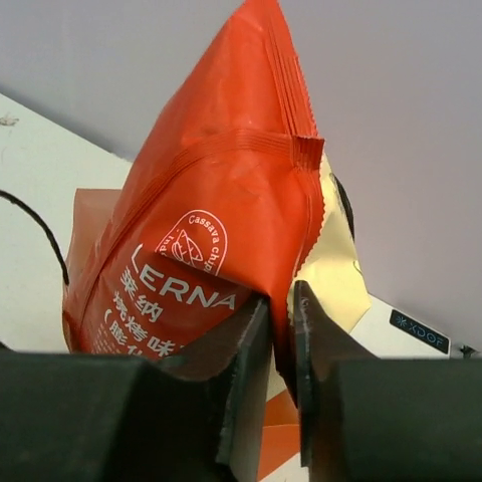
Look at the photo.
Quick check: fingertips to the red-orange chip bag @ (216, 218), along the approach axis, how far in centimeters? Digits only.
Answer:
0.8
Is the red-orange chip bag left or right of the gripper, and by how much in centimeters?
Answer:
2.1 to the left
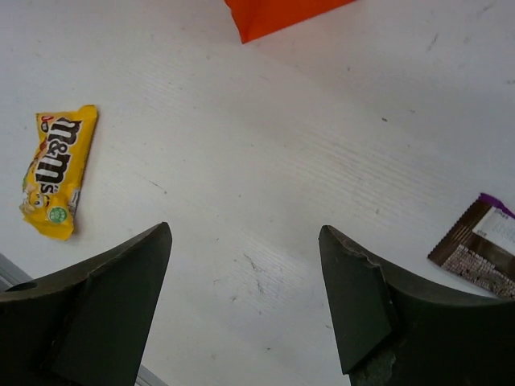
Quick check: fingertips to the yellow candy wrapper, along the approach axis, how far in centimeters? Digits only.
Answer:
11.7
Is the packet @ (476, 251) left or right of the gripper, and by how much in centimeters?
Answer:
16.2 to the right
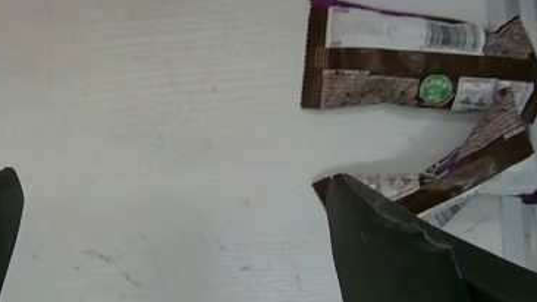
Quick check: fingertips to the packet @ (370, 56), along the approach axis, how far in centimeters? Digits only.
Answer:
14.3
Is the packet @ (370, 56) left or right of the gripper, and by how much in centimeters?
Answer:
9.9 to the right
